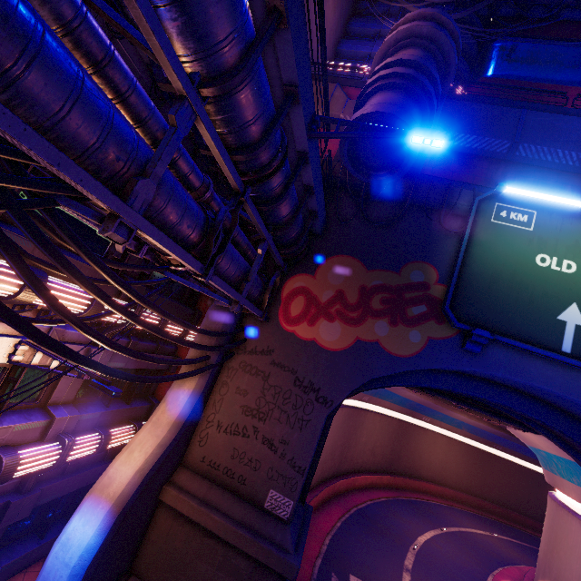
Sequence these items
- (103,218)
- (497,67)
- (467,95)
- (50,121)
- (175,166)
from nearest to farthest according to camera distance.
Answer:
(50,121), (103,218), (175,166), (467,95), (497,67)

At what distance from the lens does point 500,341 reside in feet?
33.1

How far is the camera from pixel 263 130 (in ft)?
20.1

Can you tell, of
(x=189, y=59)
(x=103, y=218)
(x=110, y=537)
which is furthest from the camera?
(x=110, y=537)

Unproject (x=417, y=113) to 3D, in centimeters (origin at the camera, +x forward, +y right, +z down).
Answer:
(970, 423, -589)

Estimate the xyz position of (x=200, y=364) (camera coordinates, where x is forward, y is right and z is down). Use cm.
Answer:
(1041, -324, 265)

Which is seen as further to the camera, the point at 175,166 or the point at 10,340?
the point at 10,340

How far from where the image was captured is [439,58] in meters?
11.2

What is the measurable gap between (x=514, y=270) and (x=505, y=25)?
3170cm

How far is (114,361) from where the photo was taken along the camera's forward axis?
10.6 metres

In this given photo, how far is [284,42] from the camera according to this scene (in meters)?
5.43

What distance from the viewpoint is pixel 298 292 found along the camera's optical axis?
1231 cm

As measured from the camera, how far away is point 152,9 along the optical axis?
11.8 feet

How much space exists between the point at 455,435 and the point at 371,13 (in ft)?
173

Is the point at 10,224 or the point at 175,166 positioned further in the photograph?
the point at 10,224

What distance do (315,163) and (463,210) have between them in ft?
23.0

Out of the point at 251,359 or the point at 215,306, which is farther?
the point at 251,359

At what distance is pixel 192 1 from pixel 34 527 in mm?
15902

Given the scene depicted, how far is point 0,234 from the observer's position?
3711mm

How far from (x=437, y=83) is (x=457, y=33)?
3458 millimetres

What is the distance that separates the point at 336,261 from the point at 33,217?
32.4 feet

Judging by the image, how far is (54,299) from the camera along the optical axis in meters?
4.62

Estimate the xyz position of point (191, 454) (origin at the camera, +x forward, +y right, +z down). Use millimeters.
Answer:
(11227, -3842, 6332)
